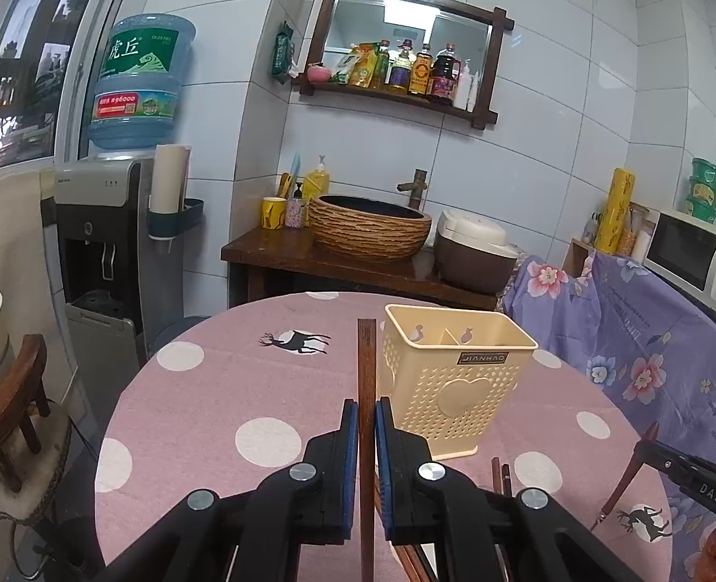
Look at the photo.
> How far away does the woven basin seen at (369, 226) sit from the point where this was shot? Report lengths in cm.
86.7
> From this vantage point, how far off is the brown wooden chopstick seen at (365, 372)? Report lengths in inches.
4.6
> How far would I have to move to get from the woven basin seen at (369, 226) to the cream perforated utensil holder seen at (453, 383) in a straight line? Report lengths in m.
0.648
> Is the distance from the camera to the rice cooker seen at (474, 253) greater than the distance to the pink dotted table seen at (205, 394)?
Yes
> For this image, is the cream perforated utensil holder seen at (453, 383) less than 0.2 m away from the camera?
No
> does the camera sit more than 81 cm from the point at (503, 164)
Yes
